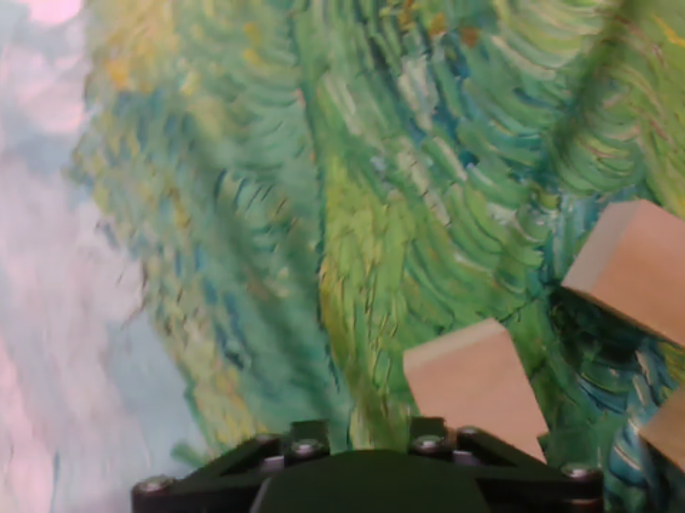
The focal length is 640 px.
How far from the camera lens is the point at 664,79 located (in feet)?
1.269

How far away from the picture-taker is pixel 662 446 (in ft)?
1.171

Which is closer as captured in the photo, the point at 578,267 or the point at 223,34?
the point at 578,267

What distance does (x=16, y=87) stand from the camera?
16.50 inches

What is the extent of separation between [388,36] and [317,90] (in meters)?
0.056

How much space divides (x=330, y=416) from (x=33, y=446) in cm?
19.0

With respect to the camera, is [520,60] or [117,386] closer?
[520,60]

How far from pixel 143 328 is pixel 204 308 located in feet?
0.134

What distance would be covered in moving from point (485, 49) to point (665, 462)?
278mm

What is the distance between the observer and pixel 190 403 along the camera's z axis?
0.413 metres

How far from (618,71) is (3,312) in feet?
1.354

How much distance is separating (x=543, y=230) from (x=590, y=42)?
117mm

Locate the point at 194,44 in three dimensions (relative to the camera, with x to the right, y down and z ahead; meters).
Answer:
(-0.092, -0.132, 0.408)

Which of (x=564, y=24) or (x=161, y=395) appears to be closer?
(x=564, y=24)

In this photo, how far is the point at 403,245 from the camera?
401 millimetres

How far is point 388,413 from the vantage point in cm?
40.3

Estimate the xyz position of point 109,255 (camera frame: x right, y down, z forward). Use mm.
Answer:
(-146, -1, 416)

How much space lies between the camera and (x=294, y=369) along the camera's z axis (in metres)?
0.405

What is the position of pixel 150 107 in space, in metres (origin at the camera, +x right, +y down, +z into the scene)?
(-0.120, -0.093, 0.411)

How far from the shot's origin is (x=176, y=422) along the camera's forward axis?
414 mm

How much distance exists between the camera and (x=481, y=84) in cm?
39.5
